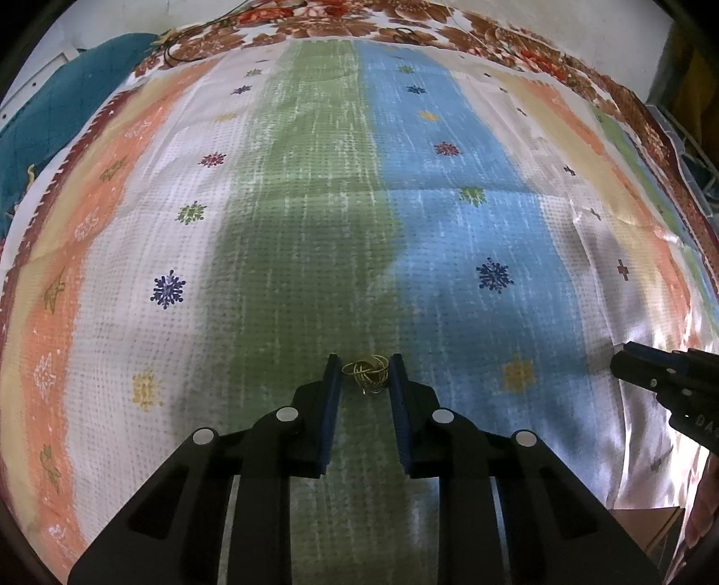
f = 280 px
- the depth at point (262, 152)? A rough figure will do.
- About 173mm
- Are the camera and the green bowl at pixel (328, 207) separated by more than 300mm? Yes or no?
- I can't tell, because I don't see any green bowl.
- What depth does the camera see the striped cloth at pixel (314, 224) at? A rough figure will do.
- About 150mm
